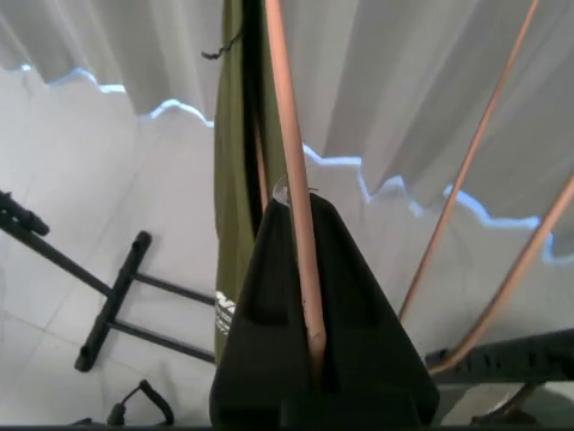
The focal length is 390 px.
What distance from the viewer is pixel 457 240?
4.027ft

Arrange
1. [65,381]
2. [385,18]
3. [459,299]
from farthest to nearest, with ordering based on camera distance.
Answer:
[459,299]
[65,381]
[385,18]

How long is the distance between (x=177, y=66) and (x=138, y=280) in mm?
652

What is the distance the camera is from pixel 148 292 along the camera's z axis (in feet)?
3.564

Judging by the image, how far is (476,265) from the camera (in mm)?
1200

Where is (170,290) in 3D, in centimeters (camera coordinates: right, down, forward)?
(-33.3, 21.3, 108.9)

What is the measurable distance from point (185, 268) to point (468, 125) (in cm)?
83.4

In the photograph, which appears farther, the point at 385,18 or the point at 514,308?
the point at 514,308

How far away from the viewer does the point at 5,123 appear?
126.7 centimetres

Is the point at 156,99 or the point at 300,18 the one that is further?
the point at 156,99

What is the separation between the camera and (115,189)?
3.948 ft

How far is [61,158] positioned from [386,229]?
1.078 meters

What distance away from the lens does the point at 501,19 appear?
708mm

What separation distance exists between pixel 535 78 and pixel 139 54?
1.004 meters

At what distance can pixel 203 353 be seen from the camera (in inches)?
40.51

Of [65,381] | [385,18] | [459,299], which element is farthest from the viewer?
[459,299]

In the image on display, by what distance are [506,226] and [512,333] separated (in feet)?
1.072

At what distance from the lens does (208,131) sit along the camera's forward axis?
1313 mm

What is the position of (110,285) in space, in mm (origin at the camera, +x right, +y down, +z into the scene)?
(-508, 201, 1085)

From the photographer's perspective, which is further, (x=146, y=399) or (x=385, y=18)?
(x=146, y=399)

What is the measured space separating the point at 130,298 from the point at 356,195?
0.757 metres

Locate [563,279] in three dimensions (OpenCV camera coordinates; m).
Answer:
(0.836, 0.194, 1.205)

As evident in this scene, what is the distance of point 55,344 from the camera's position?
1.012 metres
